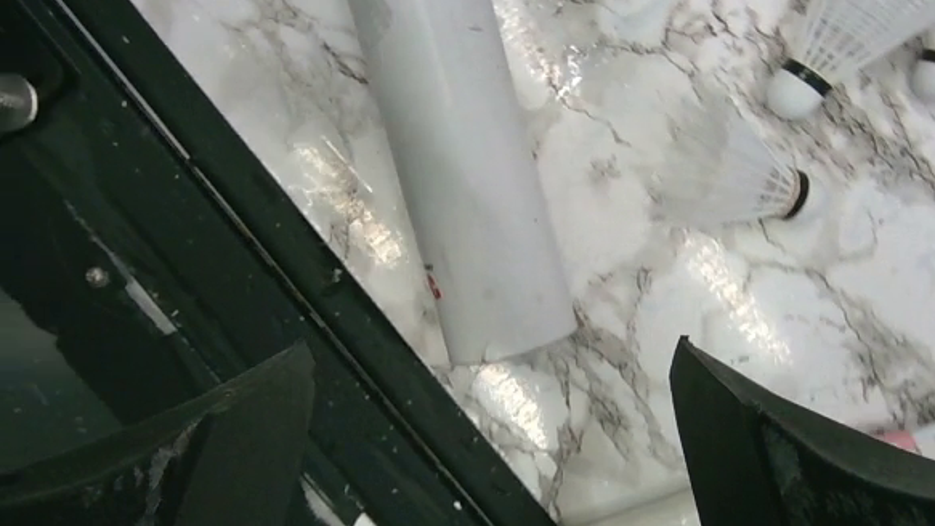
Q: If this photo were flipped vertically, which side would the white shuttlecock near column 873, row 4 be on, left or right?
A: right
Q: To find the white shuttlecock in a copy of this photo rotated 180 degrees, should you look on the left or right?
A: left
